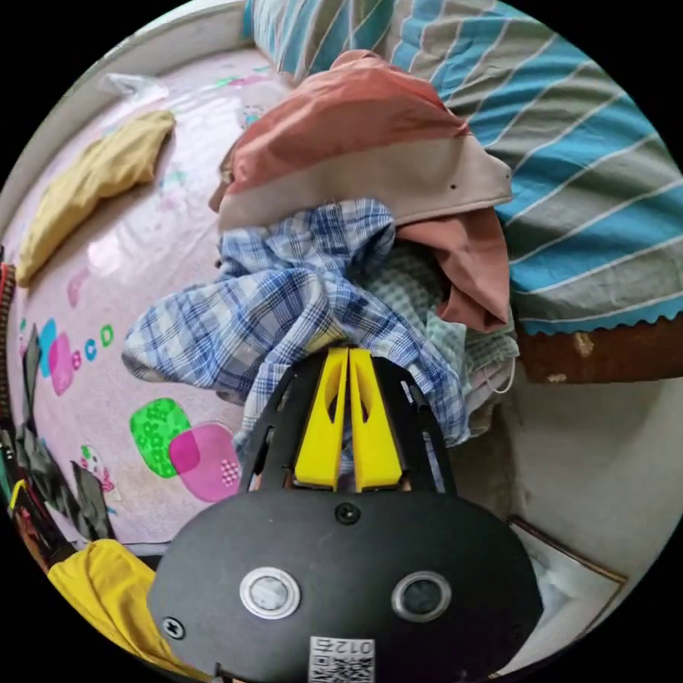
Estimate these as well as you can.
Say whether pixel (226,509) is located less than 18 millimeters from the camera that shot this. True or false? False.
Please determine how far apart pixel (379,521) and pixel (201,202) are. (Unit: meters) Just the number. 0.646
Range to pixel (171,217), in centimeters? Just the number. 38.7
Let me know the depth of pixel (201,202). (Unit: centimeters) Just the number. 40.5
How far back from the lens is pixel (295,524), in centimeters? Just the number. 4.0
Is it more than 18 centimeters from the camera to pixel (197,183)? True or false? True.
